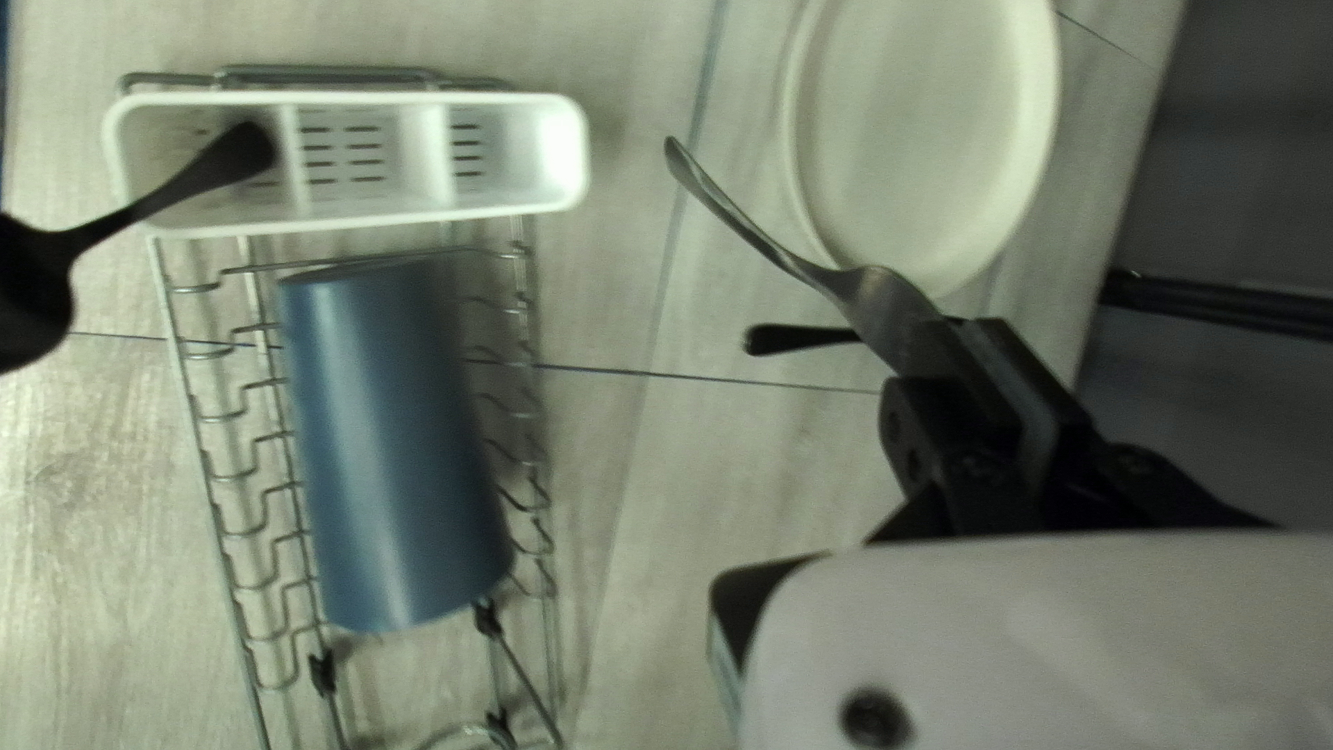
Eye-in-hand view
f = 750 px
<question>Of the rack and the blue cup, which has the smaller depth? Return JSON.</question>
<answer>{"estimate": "blue cup"}</answer>
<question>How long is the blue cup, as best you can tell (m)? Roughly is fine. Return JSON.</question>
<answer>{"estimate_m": 0.15}</answer>
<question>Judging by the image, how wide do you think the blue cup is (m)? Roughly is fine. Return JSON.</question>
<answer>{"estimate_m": 0.07}</answer>
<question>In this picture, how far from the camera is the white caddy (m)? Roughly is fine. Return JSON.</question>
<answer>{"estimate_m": 0.28}</answer>
